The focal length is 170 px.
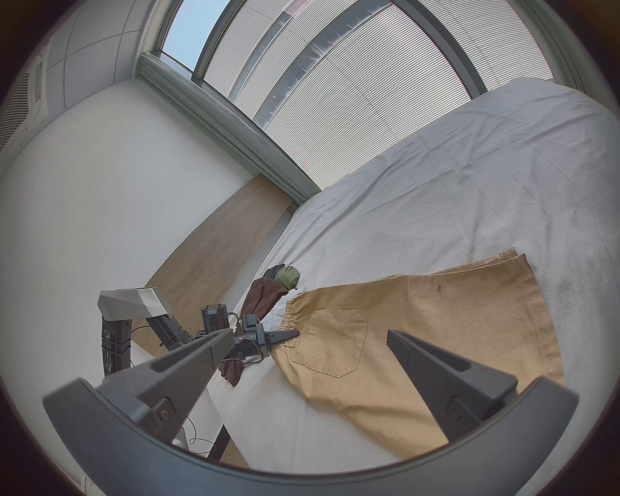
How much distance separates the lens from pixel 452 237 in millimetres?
248

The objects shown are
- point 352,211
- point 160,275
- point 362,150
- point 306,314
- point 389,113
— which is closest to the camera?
point 306,314

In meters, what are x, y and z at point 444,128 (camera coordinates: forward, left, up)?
(0.508, -0.595, 0.528)

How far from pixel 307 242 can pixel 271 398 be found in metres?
0.592

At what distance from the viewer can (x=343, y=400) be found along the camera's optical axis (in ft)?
0.564

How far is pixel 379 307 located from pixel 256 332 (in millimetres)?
263

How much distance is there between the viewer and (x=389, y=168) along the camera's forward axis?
2.137ft

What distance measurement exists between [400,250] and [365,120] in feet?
3.451

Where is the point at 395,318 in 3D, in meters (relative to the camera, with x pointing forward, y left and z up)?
(0.215, -0.124, -0.101)

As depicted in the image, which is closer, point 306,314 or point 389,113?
point 306,314

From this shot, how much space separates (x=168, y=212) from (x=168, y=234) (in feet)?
0.510

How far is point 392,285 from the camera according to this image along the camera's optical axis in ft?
0.792

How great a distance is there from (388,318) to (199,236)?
3.569ft

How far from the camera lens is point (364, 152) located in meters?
1.074

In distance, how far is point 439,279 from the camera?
209mm

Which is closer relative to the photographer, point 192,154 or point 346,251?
point 346,251

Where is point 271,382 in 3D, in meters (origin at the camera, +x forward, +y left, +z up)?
(0.335, 0.094, -0.324)

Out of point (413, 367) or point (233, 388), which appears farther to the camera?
point (233, 388)

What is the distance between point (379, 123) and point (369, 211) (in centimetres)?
82.0

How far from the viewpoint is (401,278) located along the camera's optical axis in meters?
0.235

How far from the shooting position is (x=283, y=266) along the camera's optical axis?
2.264 ft

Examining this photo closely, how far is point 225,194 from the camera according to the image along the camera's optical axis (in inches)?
46.65

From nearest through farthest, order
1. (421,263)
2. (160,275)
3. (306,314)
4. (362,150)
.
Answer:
(421,263), (306,314), (160,275), (362,150)
